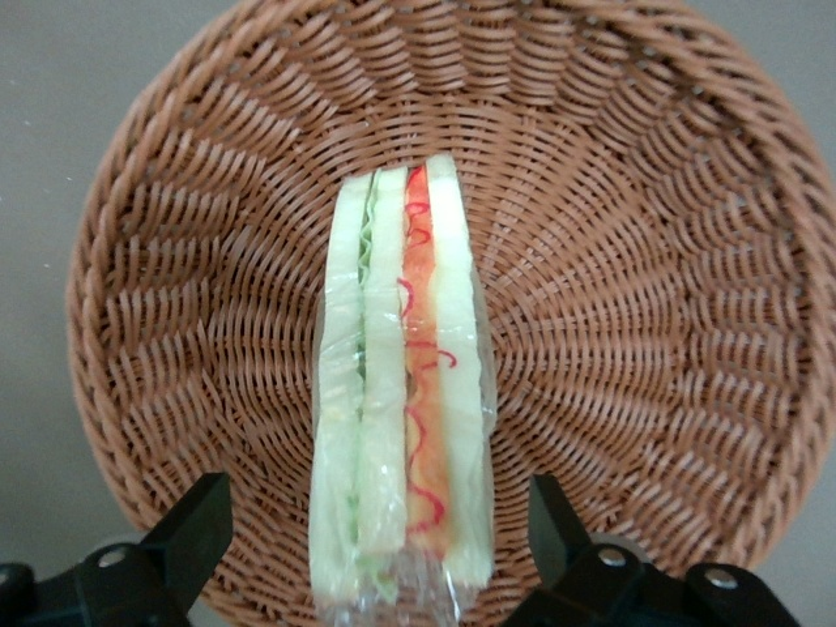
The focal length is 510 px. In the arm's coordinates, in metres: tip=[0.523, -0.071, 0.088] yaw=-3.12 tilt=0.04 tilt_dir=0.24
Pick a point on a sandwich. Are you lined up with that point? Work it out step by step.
Sandwich: at (402, 393)
Going straight down, the gripper lands at: (384, 482)
Error right in the image ~ 0.008 m
Error up in the image ~ 0.035 m
Image right, in the arm's axes = (cos(yaw), sin(yaw)) = (cos(-3.12), sin(-3.12)) = (-1.000, -0.022)
Image up, in the arm's axes = (-sin(yaw), cos(yaw)) = (0.022, -1.000)
Move = error right * image right + error up * image up = 0.008 * (-1.000, -0.022) + 0.035 * (0.022, -1.000) = (-0.007, -0.035) m
Goal = tip + move = (0.523, -0.071) + (-0.007, -0.035) = (0.516, -0.106) m
Distance to move = sqrt((-0.007)**2 + (-0.035)**2) = 0.036 m
Lined up (within 0.02 m)? 0.036 >= 0.02, so no
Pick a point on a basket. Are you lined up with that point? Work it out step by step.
Basket: at (653, 261)
Going straight down, the gripper lands at: (384, 482)
Error right in the image ~ 0.112 m
Error up in the image ~ 0.065 m
Image right, in the arm's axes = (cos(yaw), sin(yaw)) = (cos(-3.12), sin(-3.12)) = (-1.000, -0.022)
Image up, in the arm's axes = (-sin(yaw), cos(yaw)) = (0.022, -1.000)
Move = error right * image right + error up * image up = 0.112 * (-1.000, -0.022) + 0.065 * (0.022, -1.000) = (-0.111, -0.067) m
Goal = tip + move = (0.523, -0.071) + (-0.111, -0.067) = (0.412, -0.138) m
Distance to move = sqrt((-0.111)**2 + (-0.067)**2) = 0.130 m
Lined up (within 0.02 m)? 0.130 >= 0.02, so no
